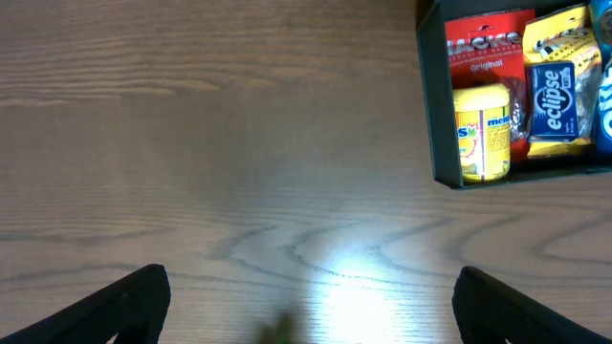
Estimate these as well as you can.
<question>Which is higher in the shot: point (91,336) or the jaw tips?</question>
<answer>the jaw tips</answer>
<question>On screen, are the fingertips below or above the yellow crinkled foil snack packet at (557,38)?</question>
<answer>below</answer>
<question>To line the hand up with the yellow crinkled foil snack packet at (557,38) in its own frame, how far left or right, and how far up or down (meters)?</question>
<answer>right 0.255 / up 0.056</answer>
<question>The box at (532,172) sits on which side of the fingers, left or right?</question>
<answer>right</answer>
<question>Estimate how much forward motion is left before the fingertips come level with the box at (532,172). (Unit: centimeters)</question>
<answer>21.2</answer>
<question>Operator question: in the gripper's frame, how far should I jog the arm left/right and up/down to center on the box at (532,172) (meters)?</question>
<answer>right 0.229 / down 0.067</answer>
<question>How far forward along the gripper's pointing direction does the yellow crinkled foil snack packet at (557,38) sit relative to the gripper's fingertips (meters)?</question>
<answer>0.272</answer>
